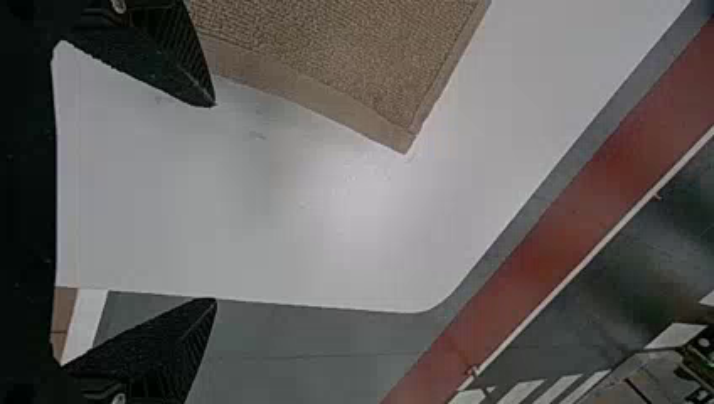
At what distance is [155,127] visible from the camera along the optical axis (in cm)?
19.5

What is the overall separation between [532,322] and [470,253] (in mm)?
2897

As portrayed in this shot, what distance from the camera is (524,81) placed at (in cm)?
27.3

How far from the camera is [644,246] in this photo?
284.8 cm

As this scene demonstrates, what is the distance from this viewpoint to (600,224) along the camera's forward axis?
231.3cm

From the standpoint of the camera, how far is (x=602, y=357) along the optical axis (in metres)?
4.497

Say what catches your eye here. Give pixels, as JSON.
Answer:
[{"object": "hem", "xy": [312, 100]}]

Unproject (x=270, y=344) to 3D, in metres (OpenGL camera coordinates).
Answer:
(-0.415, -0.647, -1.639)

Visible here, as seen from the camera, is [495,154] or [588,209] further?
[588,209]

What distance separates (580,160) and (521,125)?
1.785m

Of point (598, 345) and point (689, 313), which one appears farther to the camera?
point (689, 313)

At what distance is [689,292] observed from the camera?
4.300 metres

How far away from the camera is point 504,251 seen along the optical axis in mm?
2022

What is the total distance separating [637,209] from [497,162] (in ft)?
8.895

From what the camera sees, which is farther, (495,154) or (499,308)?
(499,308)

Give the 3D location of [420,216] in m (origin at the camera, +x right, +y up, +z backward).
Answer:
(0.050, -0.014, -0.315)

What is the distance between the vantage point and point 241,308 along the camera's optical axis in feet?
4.699

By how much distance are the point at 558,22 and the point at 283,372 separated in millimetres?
1928
